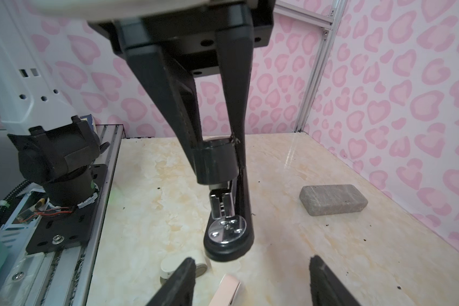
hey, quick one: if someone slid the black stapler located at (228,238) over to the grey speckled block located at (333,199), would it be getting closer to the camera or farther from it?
farther
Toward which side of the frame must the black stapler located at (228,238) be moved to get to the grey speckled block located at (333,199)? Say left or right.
right
